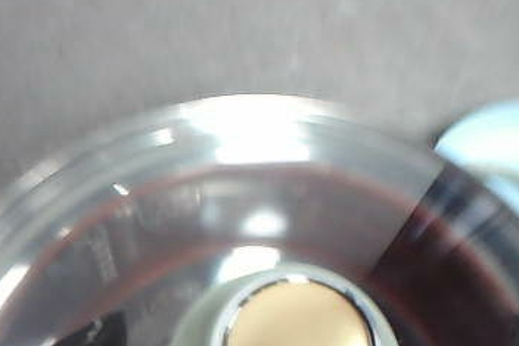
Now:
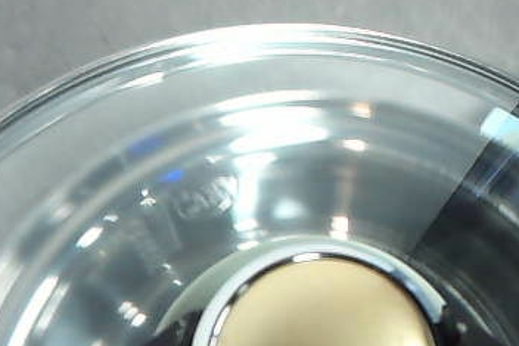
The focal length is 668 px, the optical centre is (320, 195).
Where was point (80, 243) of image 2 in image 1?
[51, 236]
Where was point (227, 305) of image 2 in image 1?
moved
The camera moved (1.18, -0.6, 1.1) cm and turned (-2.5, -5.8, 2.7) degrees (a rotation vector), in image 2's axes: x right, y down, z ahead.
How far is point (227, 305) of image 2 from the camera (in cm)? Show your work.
Match in image 1: it moved, so can't triangulate
Depth by eye: about 11.2 cm
